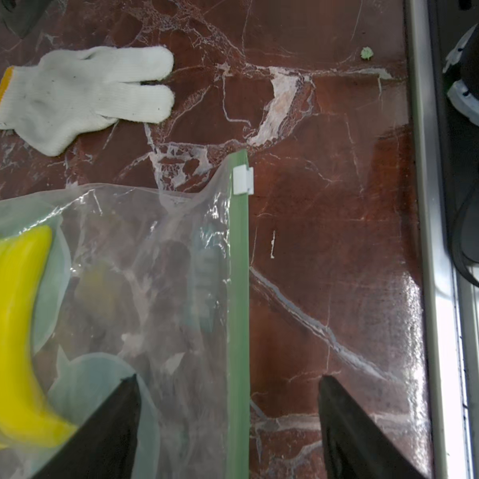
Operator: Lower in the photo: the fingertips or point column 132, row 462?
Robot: point column 132, row 462
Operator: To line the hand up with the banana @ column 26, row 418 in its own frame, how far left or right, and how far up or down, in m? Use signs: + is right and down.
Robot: -0.139, 0.098
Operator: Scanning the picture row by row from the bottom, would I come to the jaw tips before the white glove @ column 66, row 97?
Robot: yes
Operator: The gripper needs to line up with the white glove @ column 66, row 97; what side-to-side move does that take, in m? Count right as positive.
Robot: -0.151
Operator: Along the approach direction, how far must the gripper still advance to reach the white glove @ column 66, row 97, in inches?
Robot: 8.5
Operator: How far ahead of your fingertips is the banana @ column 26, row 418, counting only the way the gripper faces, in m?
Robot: 0.050
